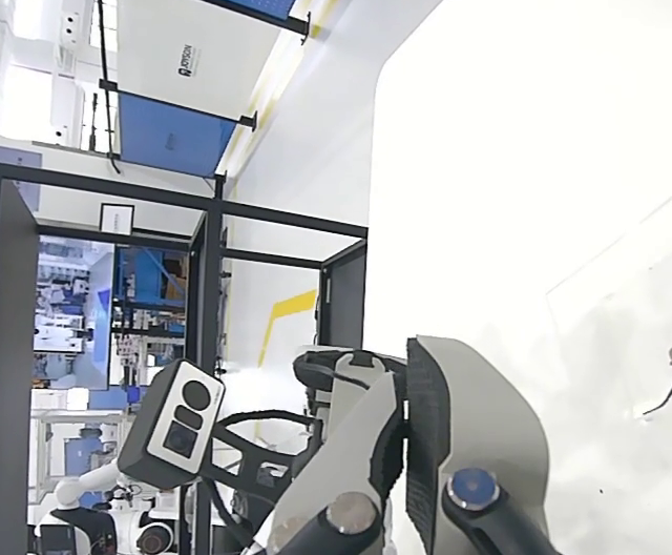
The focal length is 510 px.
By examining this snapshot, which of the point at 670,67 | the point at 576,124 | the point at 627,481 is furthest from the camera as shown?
the point at 576,124

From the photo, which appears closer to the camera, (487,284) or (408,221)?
(487,284)

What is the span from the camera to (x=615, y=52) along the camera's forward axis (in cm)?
32.6

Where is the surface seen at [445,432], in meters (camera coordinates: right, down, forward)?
(0.020, 0.032, 0.093)

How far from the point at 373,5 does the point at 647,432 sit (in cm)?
311.3

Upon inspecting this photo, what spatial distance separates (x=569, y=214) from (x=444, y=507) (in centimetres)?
31.0

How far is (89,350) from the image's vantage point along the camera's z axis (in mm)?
4676

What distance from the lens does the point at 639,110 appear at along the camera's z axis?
11.74 inches

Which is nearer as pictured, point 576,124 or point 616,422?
point 616,422

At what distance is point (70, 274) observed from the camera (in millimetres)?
4687

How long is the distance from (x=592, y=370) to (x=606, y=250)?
7.9cm

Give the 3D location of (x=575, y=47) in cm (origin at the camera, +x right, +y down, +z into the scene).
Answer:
(17.3, -16.6, 36.4)

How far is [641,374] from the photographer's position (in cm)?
26.3

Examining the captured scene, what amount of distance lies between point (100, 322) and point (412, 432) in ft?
16.558

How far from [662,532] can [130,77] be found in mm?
5040

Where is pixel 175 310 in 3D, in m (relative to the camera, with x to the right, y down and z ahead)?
(-1.425, 0.380, 4.743)

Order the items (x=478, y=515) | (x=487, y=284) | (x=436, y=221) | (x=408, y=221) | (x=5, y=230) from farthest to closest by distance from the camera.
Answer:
(x=5, y=230), (x=408, y=221), (x=436, y=221), (x=487, y=284), (x=478, y=515)

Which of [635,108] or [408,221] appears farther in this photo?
[408,221]

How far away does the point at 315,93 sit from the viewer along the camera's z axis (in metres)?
3.652

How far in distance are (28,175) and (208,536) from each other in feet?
2.287

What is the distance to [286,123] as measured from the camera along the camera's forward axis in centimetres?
424.6

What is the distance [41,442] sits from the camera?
4.497 m

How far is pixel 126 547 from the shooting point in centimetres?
195.2
